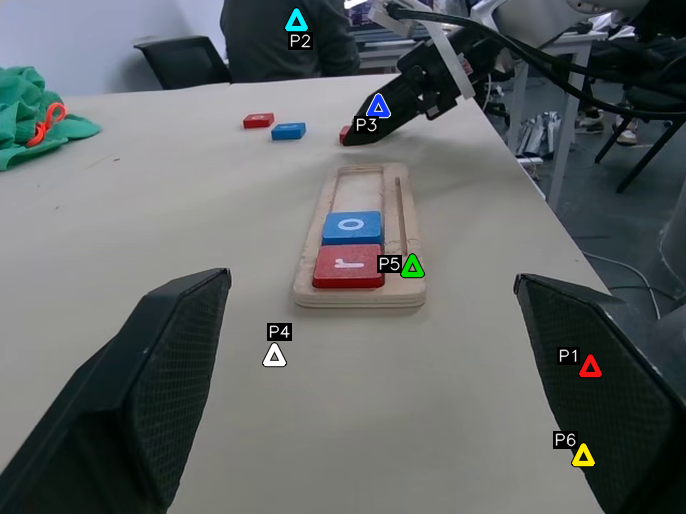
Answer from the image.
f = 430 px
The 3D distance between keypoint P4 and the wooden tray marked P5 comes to 3.0 in.
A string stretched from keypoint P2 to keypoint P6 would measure 43.1 in.
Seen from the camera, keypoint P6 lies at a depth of 2.9 in.
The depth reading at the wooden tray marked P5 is 7.9 in.
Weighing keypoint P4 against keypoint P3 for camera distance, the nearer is keypoint P4.
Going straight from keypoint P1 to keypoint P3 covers 12.5 in.
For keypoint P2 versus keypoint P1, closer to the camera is keypoint P1.
